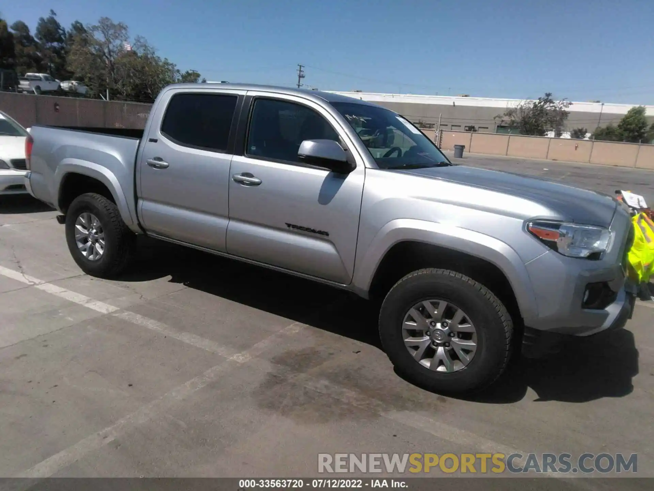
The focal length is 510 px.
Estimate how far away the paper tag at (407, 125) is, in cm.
495.1
